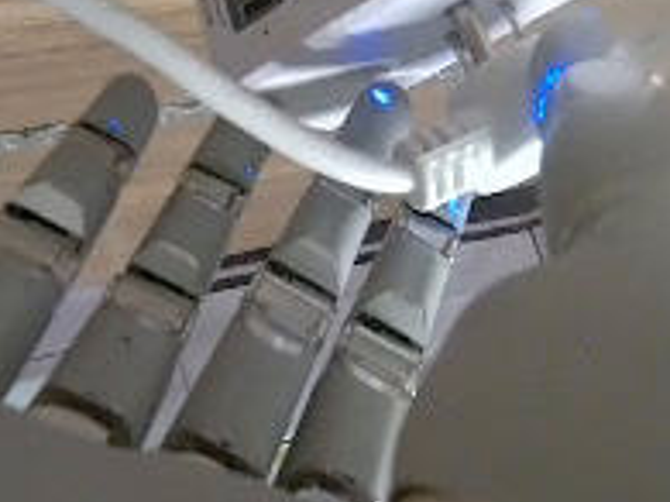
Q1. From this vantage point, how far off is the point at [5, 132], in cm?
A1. 19.6 cm.

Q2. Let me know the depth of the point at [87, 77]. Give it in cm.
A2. 18.4 cm.

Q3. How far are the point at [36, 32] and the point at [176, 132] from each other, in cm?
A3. 5.9 cm.

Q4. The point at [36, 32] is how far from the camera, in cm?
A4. 16.3 cm.

